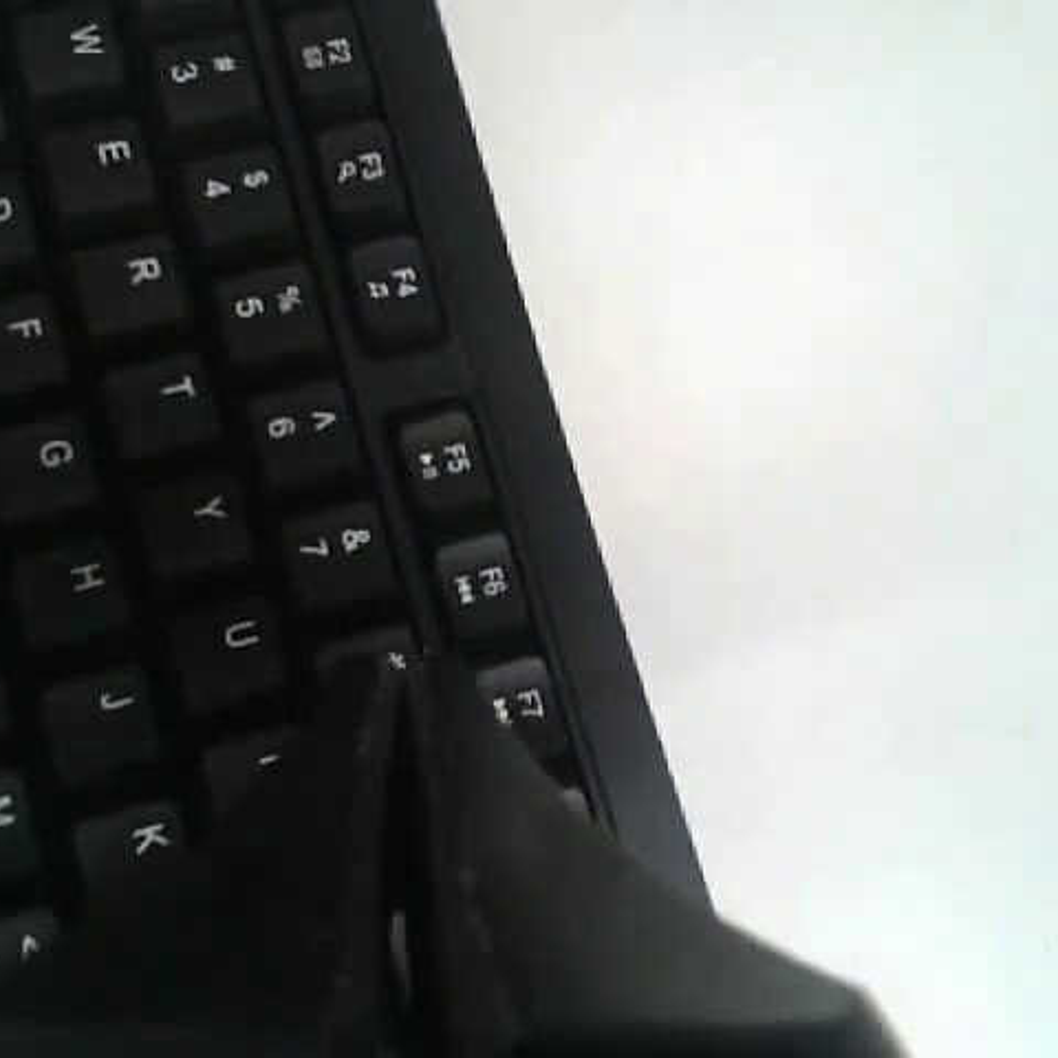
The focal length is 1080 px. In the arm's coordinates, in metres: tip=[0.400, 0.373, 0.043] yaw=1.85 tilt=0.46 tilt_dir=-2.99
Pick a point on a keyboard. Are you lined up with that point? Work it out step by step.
Keyboard: pixel (120, 397)
Where the gripper would land: (378, 746)
Gap right in the picture ≈ -0.038 m
Gap up in the picture ≈ 0.048 m
Picture right, in the arm's axes = (cos(yaw), sin(yaw)) = (cos(1.85), sin(1.85)) = (-0.276, 0.961)
Picture up, in the arm's axes = (-sin(yaw), cos(yaw)) = (-0.961, -0.276)
Move = gap right * picture right + gap up * picture up = -0.038 * (-0.276, 0.961) + 0.048 * (-0.961, -0.276) = (-0.036, -0.050) m
Target = tip + move = (0.400, 0.373) + (-0.036, -0.050) = (0.364, 0.323) m
Length of the move = sqrt((-0.036)^2 + (-0.050)^2) = 0.062 m
Lined up (within 0.02 m)? 0.062 >= 0.02, so no
